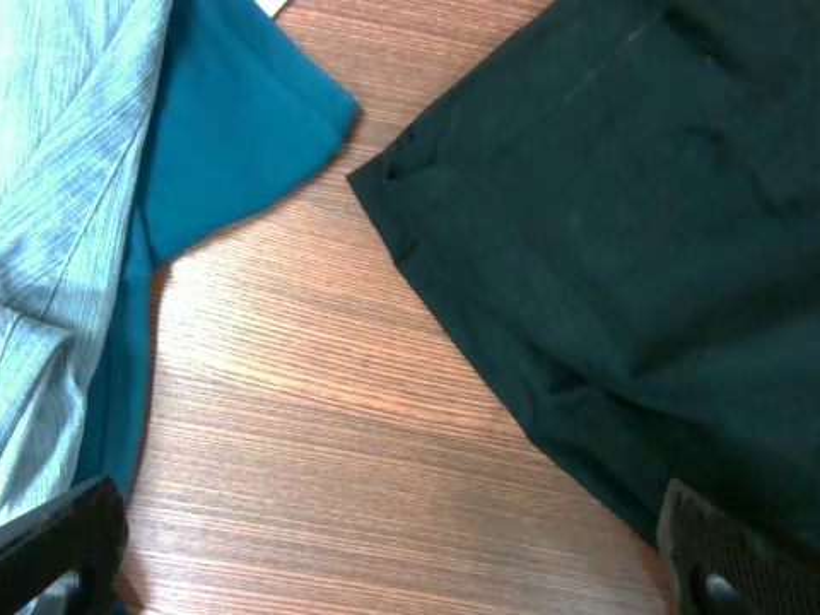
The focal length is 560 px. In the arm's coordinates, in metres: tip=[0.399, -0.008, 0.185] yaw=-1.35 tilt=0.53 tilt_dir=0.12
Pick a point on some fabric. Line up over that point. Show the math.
Fabric: pixel (660, 221)
Going straight down, the gripper lands at: (373, 398)
Gap right in the image ≈ 0.157 m
Gap up in the image ≈ 0.098 m
Image right, in the arm's axes = (cos(yaw), sin(yaw)) = (cos(-1.35), sin(-1.35)) = (0.219, -0.976)
Image up, in the arm's axes = (-sin(yaw), cos(yaw)) = (0.976, 0.219)
Move = gap right × image right + gap up × image up = 0.157 × (0.219, -0.976) + 0.098 × (0.976, 0.219) = (0.130, -0.132) m
New position = tip + move = (0.399, -0.008) + (0.130, -0.132) = (0.529, -0.140) m
Distance to move = √(0.130² + (-0.132)²) = 0.185 m
Already lined up (within 0.02 m)? 0.185 ≥ 0.02, so no
